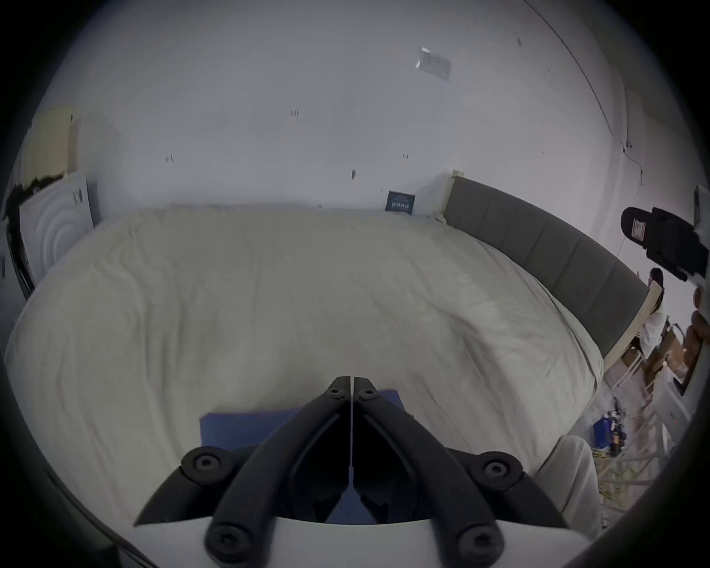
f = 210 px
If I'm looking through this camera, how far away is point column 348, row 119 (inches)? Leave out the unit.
32.4
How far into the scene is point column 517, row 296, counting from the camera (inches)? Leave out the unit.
21.7
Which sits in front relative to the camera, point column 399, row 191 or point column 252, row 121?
point column 252, row 121
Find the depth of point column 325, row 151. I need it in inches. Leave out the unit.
35.3
